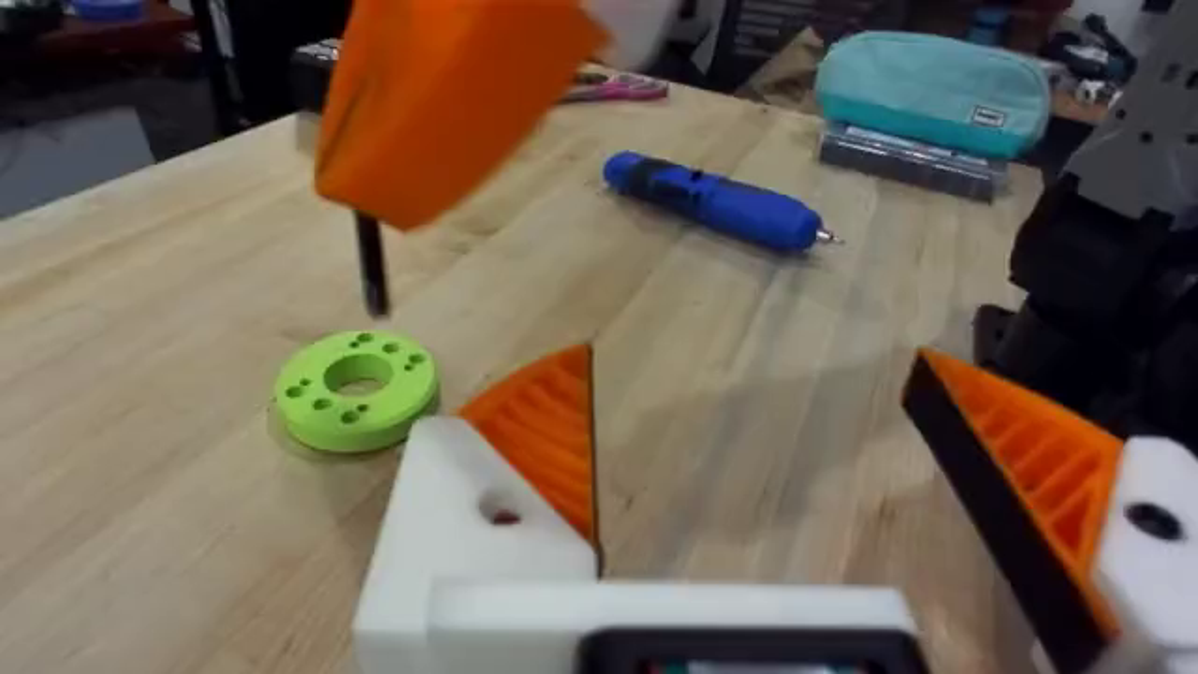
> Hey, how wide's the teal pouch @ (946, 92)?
About 11.6 centimeters
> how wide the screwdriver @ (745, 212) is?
About 4.4 centimeters
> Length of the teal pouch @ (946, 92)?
About 24.2 centimeters
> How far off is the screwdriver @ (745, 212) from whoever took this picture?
About 58.2 centimeters
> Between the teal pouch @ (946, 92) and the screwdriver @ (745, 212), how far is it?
About 34.1 centimeters
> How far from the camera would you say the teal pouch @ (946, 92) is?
About 74.2 centimeters
